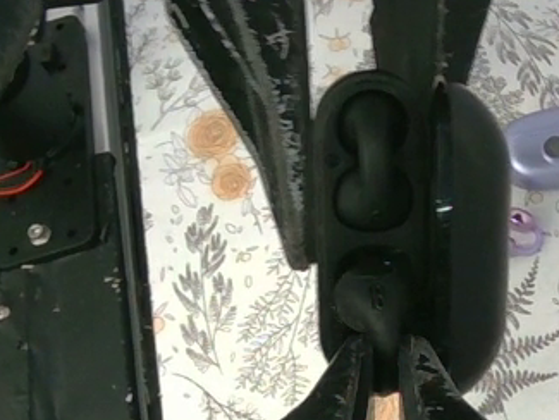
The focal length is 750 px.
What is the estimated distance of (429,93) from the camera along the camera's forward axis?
15.6 cm

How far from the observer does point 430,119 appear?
0.476 ft

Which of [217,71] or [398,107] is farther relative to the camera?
[217,71]

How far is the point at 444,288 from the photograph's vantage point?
0.460ft

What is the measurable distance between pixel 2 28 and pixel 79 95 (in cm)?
10.9

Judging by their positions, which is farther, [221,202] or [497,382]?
[221,202]

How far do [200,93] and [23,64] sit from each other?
0.369 feet

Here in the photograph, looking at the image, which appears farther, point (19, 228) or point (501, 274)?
point (19, 228)

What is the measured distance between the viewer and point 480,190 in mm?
136

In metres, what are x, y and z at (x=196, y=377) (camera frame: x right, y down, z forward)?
(-0.046, 0.097, 0.436)

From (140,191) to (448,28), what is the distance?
0.390 metres

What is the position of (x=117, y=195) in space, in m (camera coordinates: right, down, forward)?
(-0.106, -0.009, 0.522)

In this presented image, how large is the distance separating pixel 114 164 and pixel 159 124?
4.0cm

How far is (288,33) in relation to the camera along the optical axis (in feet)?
0.483

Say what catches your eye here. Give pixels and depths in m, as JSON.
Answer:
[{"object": "black earbud", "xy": [368, 302], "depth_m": 0.148}, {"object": "purple case", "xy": [558, 145], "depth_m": 0.410}]

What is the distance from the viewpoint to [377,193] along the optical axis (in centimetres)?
14.7

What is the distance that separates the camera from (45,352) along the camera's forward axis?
1.539 ft

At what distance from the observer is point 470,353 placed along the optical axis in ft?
0.456
